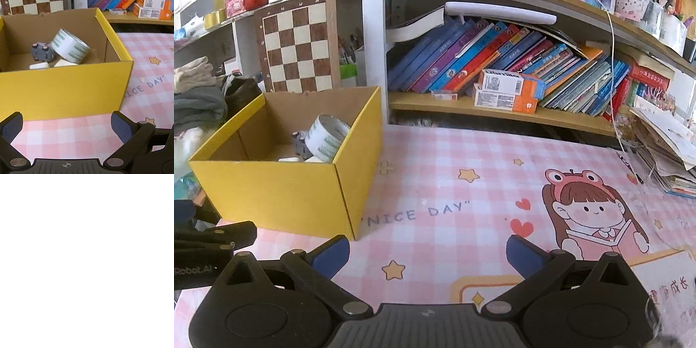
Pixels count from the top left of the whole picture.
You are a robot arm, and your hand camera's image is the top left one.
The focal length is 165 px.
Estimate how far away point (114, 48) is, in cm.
26.8
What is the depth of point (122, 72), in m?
0.220
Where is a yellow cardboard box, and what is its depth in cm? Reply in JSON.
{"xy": [49, 91], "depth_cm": 23.2}
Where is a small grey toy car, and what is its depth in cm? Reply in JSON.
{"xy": [42, 51], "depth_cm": 38.1}
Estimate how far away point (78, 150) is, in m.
0.239
